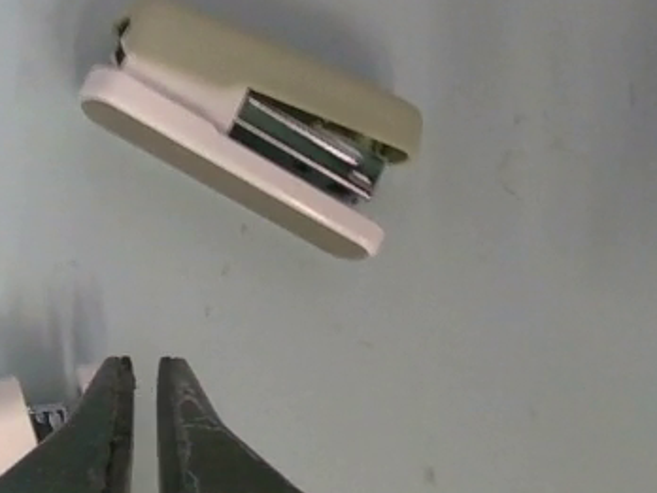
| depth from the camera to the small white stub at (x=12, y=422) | 22.7 cm |
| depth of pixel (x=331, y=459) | 28.1 cm |
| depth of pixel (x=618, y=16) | 34.3 cm |
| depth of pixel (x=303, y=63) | 25.5 cm |
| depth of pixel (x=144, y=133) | 24.1 cm |
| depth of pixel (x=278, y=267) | 27.6 cm |
